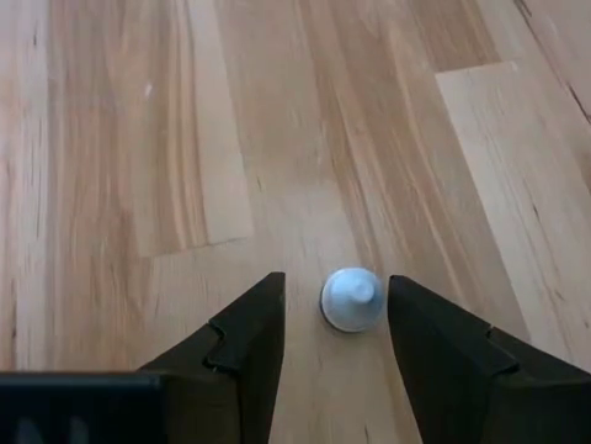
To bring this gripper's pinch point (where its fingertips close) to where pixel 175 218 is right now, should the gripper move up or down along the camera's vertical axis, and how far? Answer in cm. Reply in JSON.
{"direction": "up", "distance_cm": 2.1}

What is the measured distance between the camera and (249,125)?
160 millimetres

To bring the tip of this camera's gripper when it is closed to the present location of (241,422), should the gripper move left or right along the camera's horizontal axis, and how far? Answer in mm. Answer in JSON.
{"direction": "left", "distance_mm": 22}

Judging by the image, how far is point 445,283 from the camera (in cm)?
13.7

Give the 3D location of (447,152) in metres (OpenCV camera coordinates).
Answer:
(0.060, -0.027, 0.155)

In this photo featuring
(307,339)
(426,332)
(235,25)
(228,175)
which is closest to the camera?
(426,332)

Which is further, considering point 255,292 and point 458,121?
point 458,121

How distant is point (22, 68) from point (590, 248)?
234mm

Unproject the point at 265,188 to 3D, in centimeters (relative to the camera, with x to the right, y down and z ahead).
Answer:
(-1.1, -1.3, 15.1)

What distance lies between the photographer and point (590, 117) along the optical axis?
15.9cm

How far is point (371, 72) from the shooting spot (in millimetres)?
169

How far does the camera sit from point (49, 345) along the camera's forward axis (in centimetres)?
13.1

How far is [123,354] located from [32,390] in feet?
0.343

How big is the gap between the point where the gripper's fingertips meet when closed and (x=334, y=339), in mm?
30

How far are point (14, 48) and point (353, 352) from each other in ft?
0.608

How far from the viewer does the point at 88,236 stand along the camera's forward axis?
0.144m

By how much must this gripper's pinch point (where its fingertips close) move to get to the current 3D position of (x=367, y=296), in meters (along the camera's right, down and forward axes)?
(0.009, 0.004, 0.017)

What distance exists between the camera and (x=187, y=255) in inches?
5.55

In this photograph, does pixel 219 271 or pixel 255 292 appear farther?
pixel 219 271

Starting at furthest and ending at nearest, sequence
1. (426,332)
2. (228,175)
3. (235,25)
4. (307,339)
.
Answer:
(235,25) → (228,175) → (307,339) → (426,332)

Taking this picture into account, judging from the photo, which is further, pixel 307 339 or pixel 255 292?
pixel 307 339

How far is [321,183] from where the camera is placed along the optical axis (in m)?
0.152

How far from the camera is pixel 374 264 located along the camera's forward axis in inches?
5.52

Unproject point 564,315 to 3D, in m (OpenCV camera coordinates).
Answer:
(0.093, 0.032, 0.133)

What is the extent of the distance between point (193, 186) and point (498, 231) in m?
0.114

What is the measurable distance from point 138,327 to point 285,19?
14.1 centimetres

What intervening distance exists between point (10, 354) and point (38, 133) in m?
0.082
